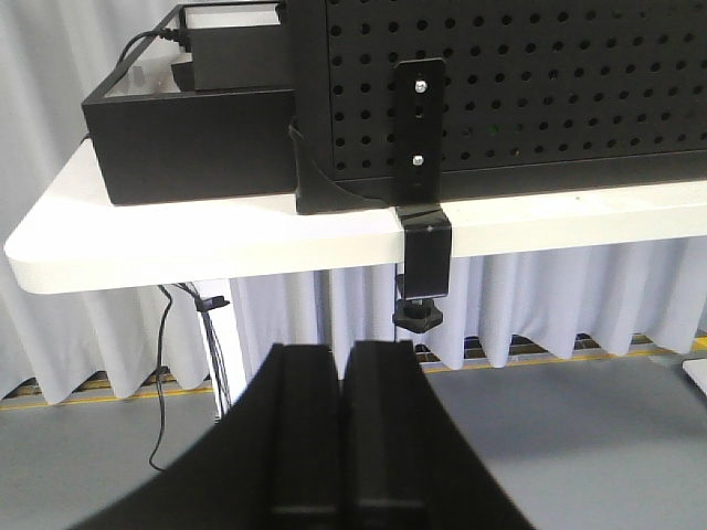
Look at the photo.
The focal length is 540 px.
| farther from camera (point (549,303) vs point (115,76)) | point (549,303) |
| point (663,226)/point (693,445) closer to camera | point (663,226) |
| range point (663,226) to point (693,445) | 110.7 cm |
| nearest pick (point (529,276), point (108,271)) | point (108,271) |
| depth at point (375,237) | 34.4 cm |
